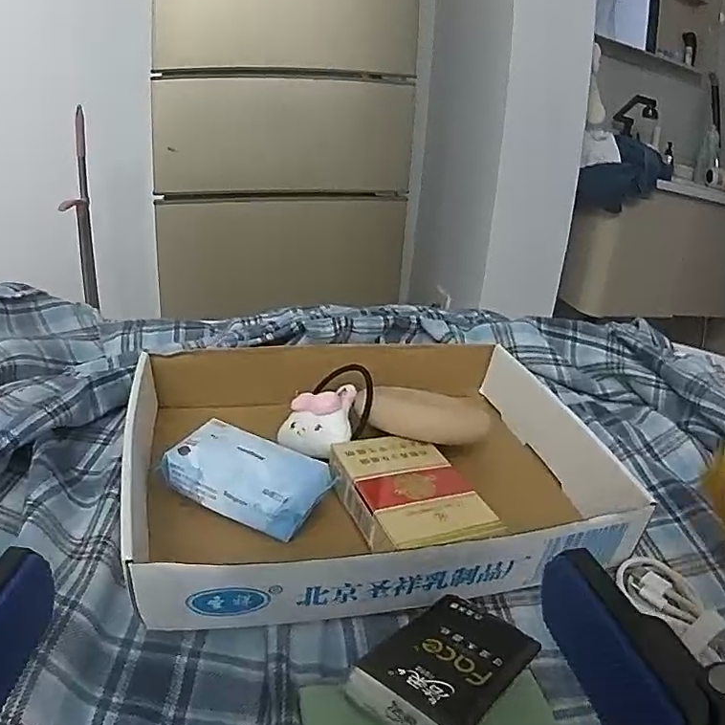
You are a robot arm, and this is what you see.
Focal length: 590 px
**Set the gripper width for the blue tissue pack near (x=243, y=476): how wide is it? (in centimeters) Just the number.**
4.3

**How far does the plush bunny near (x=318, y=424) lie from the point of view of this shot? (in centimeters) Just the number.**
32.0

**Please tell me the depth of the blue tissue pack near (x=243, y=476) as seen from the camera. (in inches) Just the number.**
10.8

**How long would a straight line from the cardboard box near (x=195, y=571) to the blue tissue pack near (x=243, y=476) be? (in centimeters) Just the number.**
8.0

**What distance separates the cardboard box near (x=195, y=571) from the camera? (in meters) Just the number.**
0.199

